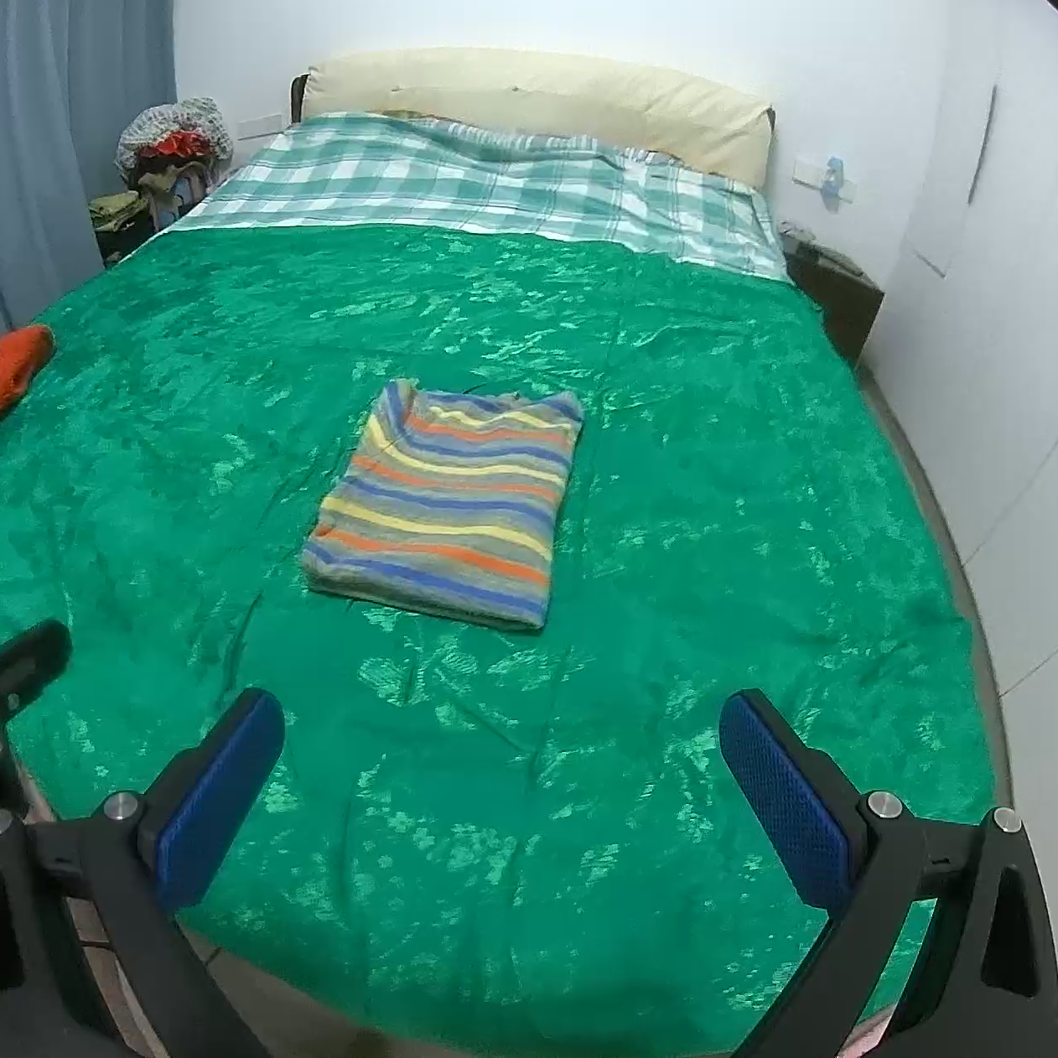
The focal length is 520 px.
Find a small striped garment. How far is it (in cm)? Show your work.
Position in the image: (438, 518)
Endpoints: (344, 474), (556, 513)
Size in pixels = √((556 - 344)² + (513 - 474)²) = 216 px
Actual size ≈ 18.0 cm
Distance = focal length · actual size / size in pixels = 520 · 18.0 / 216 = 43.3 cm
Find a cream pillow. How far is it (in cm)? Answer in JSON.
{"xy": [689, 117], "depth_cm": 111.8}
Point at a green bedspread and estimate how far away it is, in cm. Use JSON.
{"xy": [502, 843], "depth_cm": 26.9}
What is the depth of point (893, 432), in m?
1.415
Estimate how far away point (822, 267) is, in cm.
122.1
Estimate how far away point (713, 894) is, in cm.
24.5
